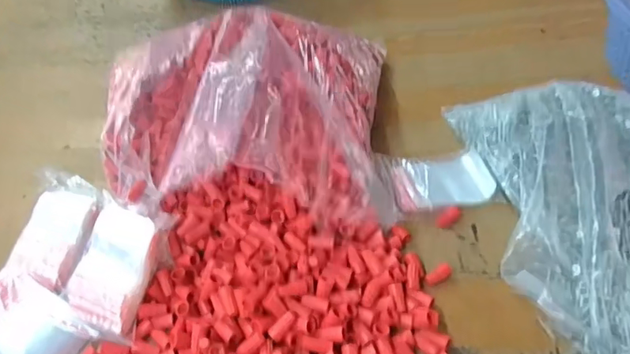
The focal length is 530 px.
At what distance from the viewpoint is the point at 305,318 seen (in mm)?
391

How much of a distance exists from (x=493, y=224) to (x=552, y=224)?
0.167 ft

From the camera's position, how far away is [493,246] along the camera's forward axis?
1.548ft

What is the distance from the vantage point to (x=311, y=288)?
0.410 metres

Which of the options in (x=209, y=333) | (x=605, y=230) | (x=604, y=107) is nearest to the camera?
(x=209, y=333)

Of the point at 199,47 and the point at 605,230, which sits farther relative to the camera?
the point at 199,47

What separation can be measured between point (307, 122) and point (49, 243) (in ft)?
0.843

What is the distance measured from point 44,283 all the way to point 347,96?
31.9cm

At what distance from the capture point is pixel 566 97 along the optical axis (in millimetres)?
498

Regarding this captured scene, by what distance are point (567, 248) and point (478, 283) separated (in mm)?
80

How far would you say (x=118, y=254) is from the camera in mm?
398

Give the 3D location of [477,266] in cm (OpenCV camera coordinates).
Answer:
(13.8, 7.6, 46.0)

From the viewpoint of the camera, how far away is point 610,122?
0.480m

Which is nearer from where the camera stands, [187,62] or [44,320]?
[44,320]

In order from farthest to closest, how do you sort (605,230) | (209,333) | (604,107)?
(604,107) > (605,230) > (209,333)

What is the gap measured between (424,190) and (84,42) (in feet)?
1.586

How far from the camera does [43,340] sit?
0.395 m

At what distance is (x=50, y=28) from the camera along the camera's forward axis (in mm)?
709

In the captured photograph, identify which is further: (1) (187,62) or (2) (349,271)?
(1) (187,62)

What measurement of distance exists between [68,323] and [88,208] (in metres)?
0.109

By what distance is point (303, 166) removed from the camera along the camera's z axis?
482mm

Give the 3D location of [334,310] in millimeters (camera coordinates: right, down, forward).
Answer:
(14, 100, 397)

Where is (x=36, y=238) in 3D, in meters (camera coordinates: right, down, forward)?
(-0.247, 0.054, 0.450)
